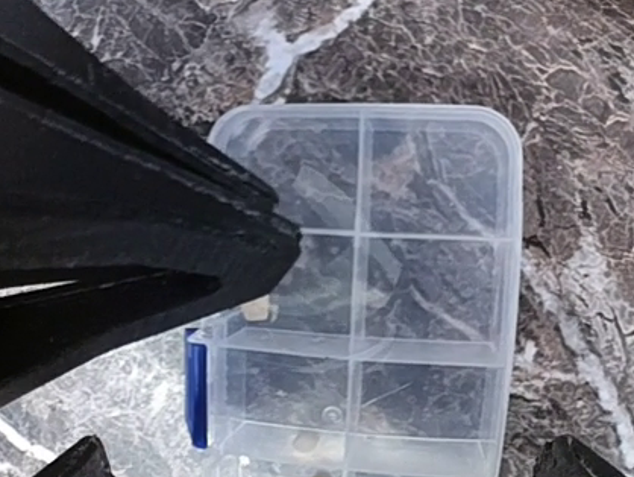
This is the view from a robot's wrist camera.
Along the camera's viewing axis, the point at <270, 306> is 0.126 m out.
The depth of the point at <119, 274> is 0.082 m.
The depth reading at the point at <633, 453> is 0.110 m.
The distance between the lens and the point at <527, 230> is 0.114 m.
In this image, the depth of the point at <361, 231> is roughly 0.121 m.
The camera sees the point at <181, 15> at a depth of 0.130 m.
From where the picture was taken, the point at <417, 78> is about 0.118 m away.
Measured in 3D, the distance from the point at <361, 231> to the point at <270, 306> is 0.029 m.
